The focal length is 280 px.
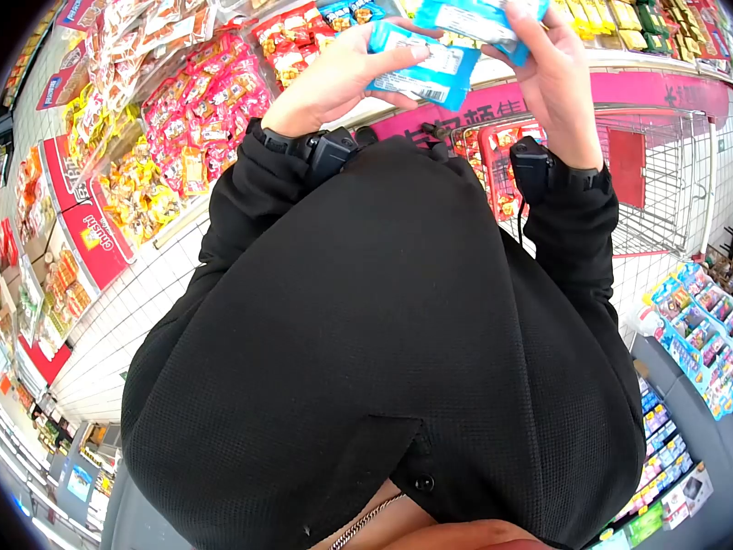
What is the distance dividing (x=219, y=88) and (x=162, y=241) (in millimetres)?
545

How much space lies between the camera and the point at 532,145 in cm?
20.2

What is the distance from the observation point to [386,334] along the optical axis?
0.528 ft

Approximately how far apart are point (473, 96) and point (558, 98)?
1296 mm

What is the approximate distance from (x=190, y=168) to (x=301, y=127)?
0.428 meters

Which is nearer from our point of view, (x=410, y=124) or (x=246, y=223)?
(x=246, y=223)

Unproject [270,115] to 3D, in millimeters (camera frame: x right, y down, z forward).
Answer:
(-87, -139, 208)

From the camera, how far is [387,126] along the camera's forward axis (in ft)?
3.897

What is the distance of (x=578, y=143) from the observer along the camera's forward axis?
0.163m

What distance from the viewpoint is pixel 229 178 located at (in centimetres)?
25.3

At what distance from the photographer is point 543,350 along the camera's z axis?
0.522ft

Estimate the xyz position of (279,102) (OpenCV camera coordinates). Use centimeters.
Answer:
(-7.8, -14.7, 20.1)

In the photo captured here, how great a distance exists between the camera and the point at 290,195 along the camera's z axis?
0.264 metres

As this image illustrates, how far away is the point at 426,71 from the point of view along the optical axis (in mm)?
190

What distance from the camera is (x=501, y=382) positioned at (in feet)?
0.424

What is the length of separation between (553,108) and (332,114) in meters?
0.189

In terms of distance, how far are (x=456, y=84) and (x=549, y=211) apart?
0.508 feet

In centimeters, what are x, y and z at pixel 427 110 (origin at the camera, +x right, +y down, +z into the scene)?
(27.5, -78.3, 115.2)

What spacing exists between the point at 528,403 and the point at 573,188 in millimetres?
195
